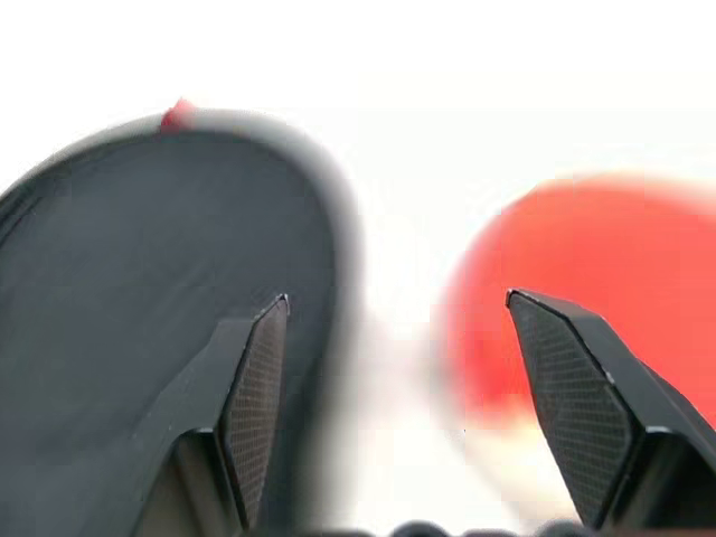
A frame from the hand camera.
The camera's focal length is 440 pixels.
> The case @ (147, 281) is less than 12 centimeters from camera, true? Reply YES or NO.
NO
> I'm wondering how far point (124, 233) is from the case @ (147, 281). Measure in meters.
I get 0.032 meters.
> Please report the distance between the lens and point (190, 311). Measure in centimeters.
Its depth is about 18.2 centimeters.
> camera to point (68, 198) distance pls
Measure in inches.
About 8.6 inches.
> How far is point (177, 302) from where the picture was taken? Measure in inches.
That's 7.3 inches.
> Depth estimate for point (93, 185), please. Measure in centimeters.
22.4 centimeters from the camera.
